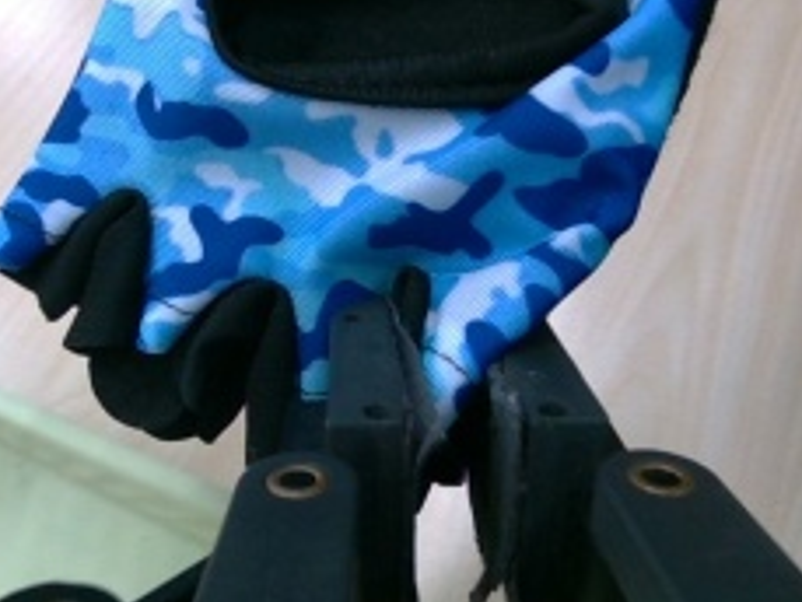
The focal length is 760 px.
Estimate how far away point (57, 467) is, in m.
0.271
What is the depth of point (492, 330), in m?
0.088
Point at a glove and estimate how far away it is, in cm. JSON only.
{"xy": [369, 106], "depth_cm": 9.0}
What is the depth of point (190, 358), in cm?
9.6
